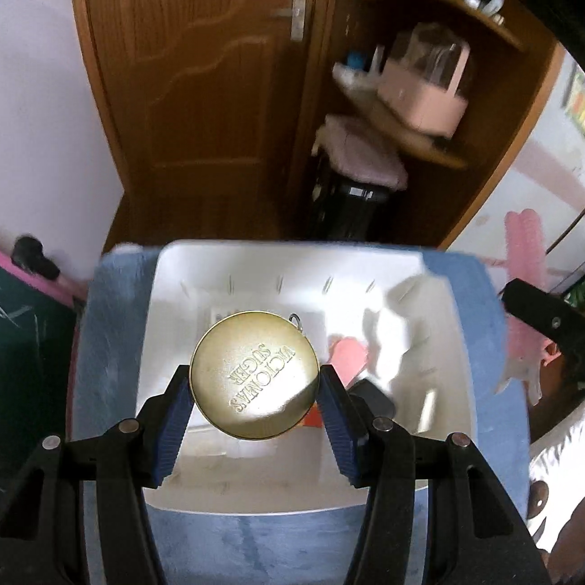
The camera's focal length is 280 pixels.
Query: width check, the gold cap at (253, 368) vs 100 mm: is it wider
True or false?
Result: false
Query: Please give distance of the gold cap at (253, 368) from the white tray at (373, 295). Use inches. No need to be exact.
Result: roughly 11 in
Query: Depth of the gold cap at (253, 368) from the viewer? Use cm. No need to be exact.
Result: roughly 11 cm
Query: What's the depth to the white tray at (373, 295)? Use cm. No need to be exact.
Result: roughly 33 cm
